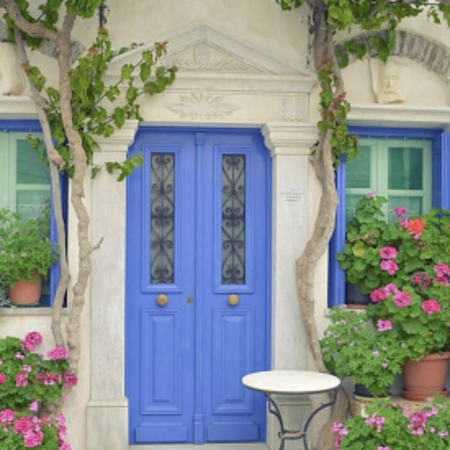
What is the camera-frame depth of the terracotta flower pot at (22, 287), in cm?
587.5
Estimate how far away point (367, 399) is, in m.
5.754
